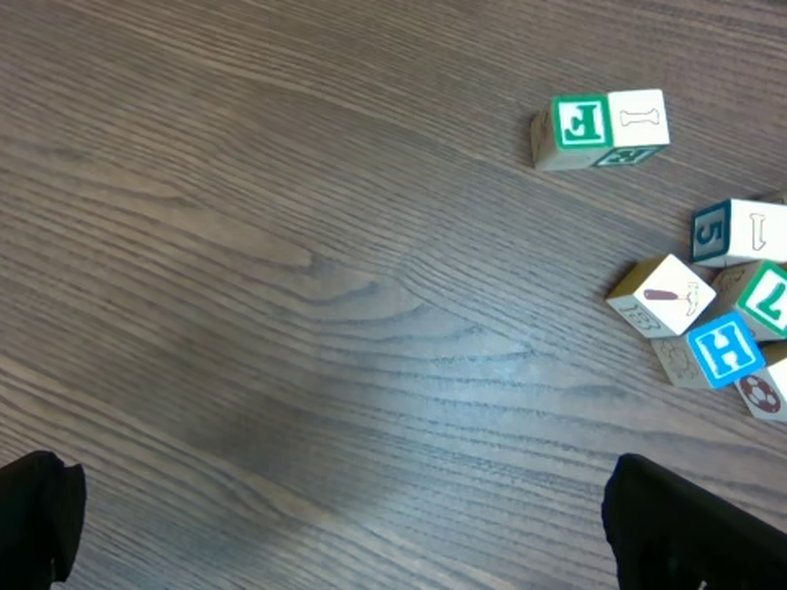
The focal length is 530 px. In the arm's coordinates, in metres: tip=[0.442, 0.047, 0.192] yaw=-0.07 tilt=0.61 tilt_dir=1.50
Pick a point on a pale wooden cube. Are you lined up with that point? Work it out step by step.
Pale wooden cube: pixel (661, 295)
Going straight down, the gripper lands at: (318, 415)
Error right in the picture ~ 0.171 m
Error up in the picture ~ 0.063 m
Picture right, in the arm's axes = (cos(yaw), sin(yaw)) = (cos(-0.07), sin(-0.07)) = (0.998, -0.070)
Picture up, in the arm's axes = (-sin(yaw), cos(yaw)) = (0.070, 0.998)
Move = error right * picture right + error up * picture up = 0.171 * (0.998, -0.070) + 0.063 * (0.070, 0.998) = (0.175, 0.051) m
New position = tip + move = (0.442, 0.047) + (0.175, 0.051) = (0.617, 0.098) m
Length of the move = sqrt(0.175**2 + 0.051**2) = 0.182 m
Lined up (within 0.02 m)? 0.182 >= 0.02, so no
